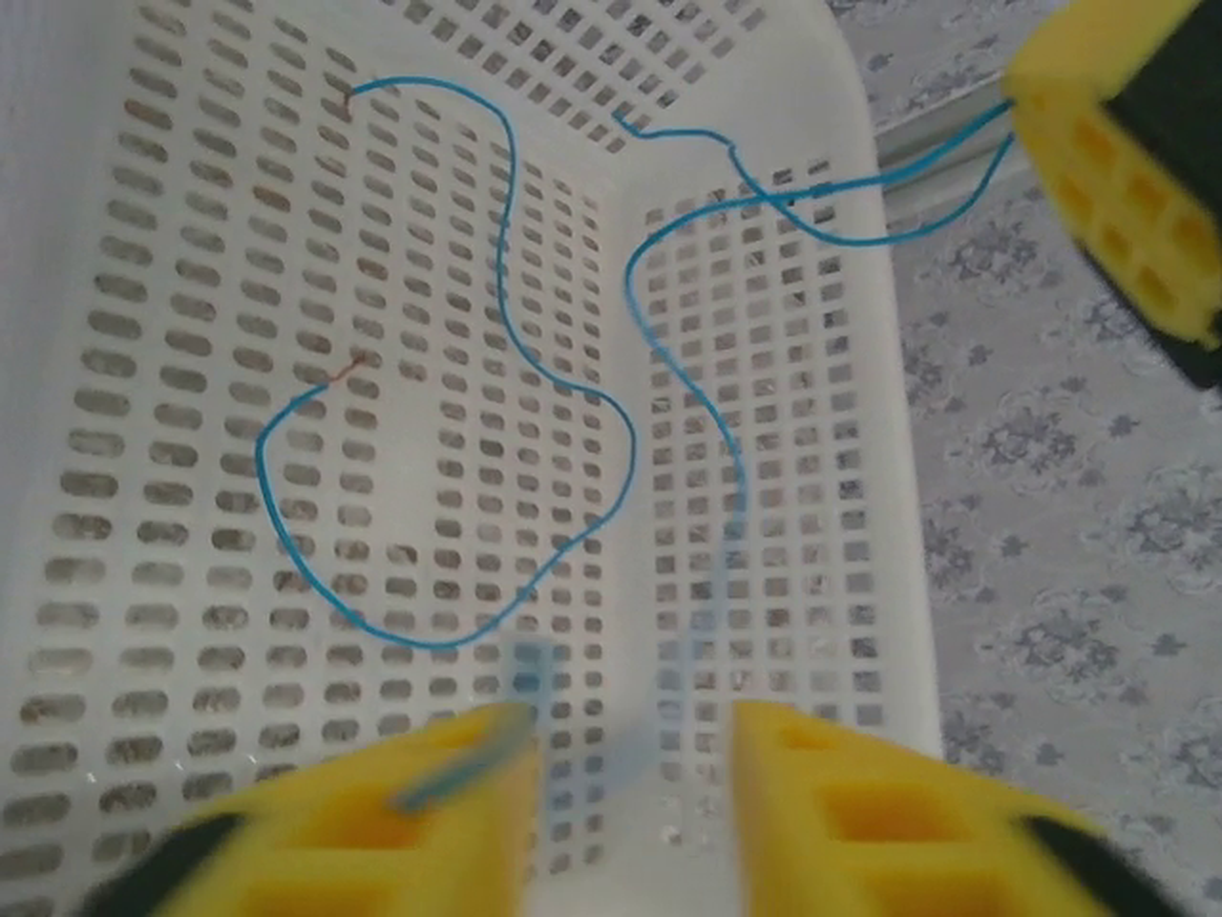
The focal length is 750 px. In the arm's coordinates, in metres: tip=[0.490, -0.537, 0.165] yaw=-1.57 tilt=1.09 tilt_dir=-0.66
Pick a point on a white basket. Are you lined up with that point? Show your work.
White basket: pixel (214, 237)
Going straight down, the gripper lands at: (212, 725)
Error right in the image ≈ -0.022 m
Error up in the image ≈ 0.120 m
Image right, in the arm's axes = (cos(yaw), sin(yaw)) = (cos(-1.57), sin(-1.57)) = (0.001, -1.000)
Image up, in the arm's axes = (-sin(yaw), cos(yaw)) = (1.000, 0.001)
Move = error right * image right + error up * image up = -0.022 * (0.001, -1.000) + 0.120 * (1.000, 0.001) = (0.120, 0.022) m
Target = tip + move = (0.490, -0.537) + (0.120, 0.022) = (0.610, -0.515) m
Length of the move = sqrt(0.120^2 + 0.022^2) = 0.122 m
Lined up (within 0.02 m)? 0.122 >= 0.02, so no
